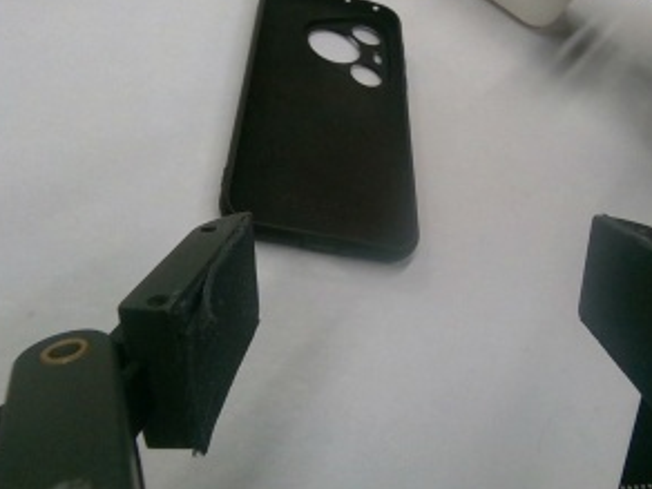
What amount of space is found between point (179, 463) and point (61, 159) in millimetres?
113

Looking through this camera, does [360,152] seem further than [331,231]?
Yes

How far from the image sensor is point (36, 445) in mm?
54

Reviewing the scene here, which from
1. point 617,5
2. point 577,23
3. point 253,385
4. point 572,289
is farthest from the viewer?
point 617,5

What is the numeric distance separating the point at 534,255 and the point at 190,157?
157 mm

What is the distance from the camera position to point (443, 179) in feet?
0.747

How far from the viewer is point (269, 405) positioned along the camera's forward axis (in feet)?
0.497

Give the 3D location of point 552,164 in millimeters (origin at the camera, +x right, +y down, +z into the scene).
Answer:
(127, -45, 260)

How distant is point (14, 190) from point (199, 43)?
4.30 inches

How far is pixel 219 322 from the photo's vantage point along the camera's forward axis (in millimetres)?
83

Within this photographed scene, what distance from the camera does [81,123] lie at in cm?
18.9

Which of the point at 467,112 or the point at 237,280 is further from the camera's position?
the point at 467,112

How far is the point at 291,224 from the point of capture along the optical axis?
18.8 cm

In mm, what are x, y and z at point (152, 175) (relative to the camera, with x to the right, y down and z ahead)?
(-64, -26, 185)

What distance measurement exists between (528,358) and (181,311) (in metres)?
0.158

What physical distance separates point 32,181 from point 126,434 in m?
0.146

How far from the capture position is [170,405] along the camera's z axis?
7.3cm

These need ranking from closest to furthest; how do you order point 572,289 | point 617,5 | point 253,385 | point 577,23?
point 253,385 < point 572,289 < point 577,23 < point 617,5

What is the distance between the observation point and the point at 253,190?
0.192 metres

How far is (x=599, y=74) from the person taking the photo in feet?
1.095

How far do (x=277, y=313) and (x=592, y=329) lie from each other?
10.3 centimetres

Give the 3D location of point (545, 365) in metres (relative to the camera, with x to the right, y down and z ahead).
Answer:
(0.088, 0.048, 0.187)

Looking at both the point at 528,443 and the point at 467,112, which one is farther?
the point at 467,112
